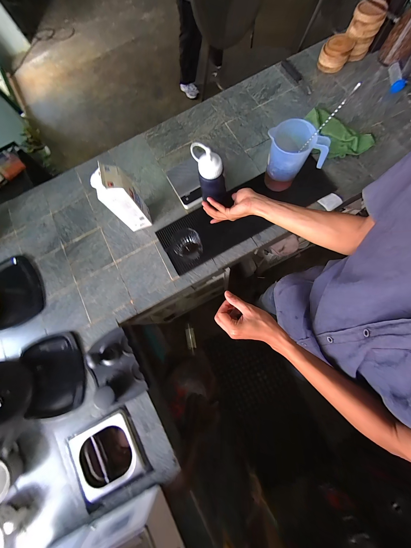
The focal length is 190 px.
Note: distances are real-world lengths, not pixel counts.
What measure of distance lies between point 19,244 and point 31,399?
1.688 ft

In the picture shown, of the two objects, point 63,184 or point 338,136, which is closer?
point 338,136

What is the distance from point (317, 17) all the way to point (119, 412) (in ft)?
6.894

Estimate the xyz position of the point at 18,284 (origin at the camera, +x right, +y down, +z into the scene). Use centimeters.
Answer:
(-64.2, 3.5, 66.6)

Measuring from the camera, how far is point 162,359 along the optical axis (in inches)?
47.46

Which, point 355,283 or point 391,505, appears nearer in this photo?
point 355,283

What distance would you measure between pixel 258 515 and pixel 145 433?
34.85 inches

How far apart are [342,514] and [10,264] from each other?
1.837 metres

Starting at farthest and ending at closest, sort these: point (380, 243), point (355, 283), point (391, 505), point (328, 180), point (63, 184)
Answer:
point (391, 505) → point (63, 184) → point (328, 180) → point (355, 283) → point (380, 243)

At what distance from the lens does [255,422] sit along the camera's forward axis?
4.070 ft

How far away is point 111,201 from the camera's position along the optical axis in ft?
1.659

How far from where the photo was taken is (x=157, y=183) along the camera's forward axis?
0.699 m

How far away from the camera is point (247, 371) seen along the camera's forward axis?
1438 mm

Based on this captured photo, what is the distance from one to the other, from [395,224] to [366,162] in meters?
0.583

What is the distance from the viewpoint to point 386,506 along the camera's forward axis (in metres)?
0.932

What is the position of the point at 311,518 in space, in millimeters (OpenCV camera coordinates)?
(525, 1207, 954)

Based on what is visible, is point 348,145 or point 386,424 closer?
point 386,424

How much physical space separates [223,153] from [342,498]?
69.28 inches

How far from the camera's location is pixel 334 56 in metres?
0.707

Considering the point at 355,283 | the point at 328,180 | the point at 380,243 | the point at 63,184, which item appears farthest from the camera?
the point at 63,184

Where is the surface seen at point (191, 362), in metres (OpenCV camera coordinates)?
(-0.097, 0.629, 1.381)

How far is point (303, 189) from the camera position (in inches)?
27.09

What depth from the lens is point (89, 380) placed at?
0.589 metres
